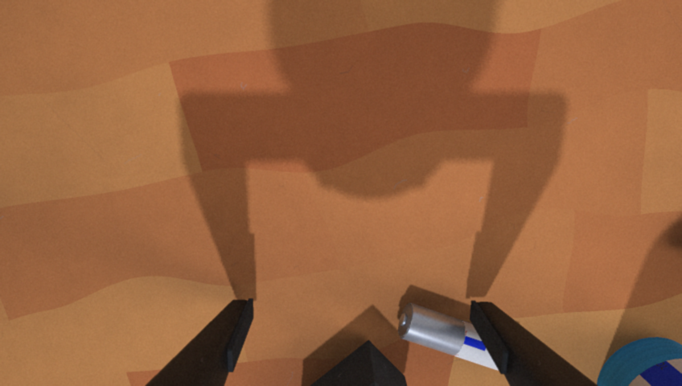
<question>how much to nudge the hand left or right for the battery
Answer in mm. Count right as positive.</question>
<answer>31</answer>
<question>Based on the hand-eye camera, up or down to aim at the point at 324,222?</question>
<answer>up</answer>
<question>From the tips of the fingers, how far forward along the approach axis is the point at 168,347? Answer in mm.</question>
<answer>6</answer>
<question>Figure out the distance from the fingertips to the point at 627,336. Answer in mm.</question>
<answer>116</answer>
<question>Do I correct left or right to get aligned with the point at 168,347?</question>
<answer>left</answer>
